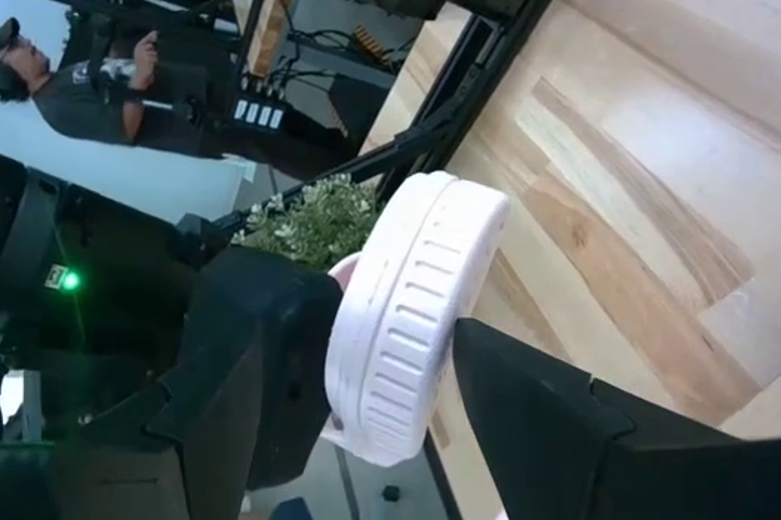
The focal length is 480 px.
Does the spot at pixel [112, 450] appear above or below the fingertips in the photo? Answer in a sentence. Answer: In the photo, the spot at pixel [112, 450] is below the fingertips.
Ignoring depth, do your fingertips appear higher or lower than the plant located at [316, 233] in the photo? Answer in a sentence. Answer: In the photo, the fingertips appear lower than the plant located at [316, 233].
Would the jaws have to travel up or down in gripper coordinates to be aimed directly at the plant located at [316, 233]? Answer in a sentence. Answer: In the gripper's own frame, the vertical direction toward the plant located at [316, 233] is down.
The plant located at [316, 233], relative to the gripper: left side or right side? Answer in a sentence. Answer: In the photo, the plant located at [316, 233] is found to the left of the gripper.
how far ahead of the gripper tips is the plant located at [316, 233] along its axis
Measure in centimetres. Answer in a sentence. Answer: Only counting the approach direction, the plant located at [316, 233] is forward of the fingertip plane by 30cm.
